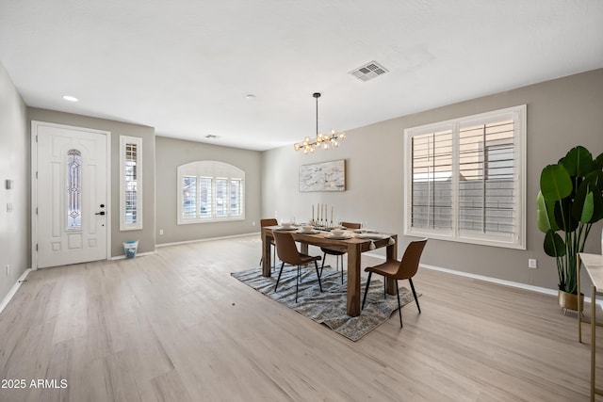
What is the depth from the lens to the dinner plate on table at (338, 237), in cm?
294.0
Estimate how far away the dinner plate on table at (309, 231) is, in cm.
327.3
